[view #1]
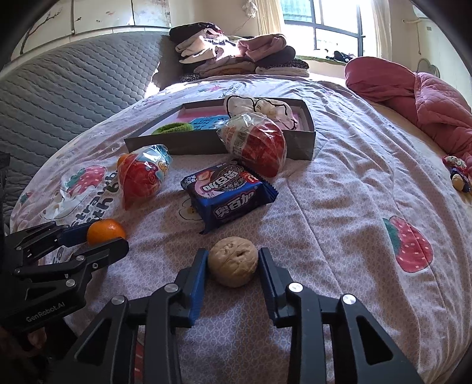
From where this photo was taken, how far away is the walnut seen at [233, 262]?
~10.3 cm.
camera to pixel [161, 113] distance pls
~44.5 cm.
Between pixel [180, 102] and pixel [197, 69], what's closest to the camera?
Pixel [180, 102].
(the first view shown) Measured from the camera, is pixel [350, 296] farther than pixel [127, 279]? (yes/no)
No.
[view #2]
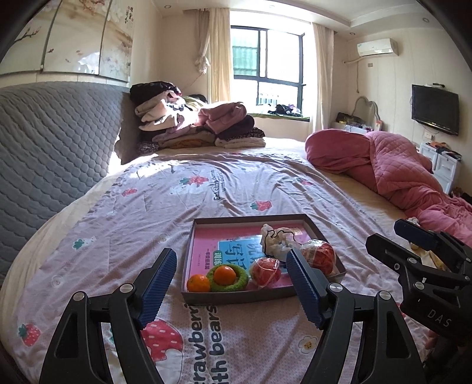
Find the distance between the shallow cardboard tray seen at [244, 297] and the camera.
~26.9 cm.
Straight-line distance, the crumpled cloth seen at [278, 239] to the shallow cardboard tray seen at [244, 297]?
~14.3 cm.
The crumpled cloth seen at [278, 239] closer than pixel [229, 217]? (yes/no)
Yes.
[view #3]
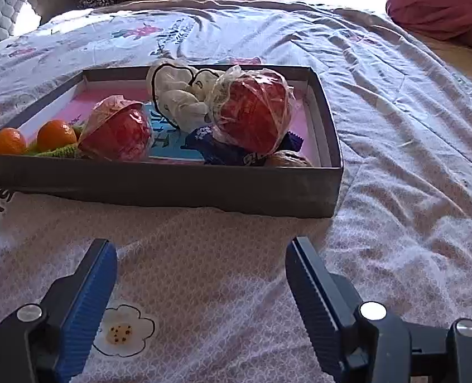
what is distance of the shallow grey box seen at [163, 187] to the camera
~22.3 cm.
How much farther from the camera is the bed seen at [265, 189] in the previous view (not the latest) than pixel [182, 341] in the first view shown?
58.6 cm.
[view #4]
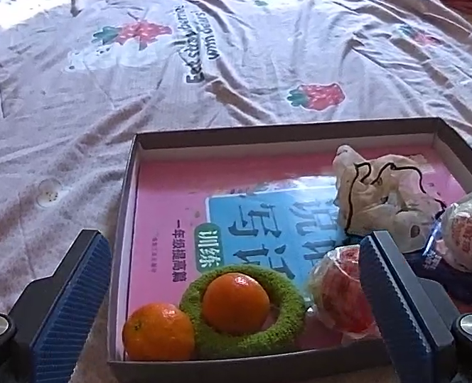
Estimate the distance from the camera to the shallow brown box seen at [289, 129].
~40.0 cm.
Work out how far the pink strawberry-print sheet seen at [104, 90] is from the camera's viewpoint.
~48.5 cm.
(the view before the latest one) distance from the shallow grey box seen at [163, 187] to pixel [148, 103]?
~18.8 cm.
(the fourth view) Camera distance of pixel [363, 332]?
~21.6 cm.
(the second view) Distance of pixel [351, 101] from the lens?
~248.4 cm.
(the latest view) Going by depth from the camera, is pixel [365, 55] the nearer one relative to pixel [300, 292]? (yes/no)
No.
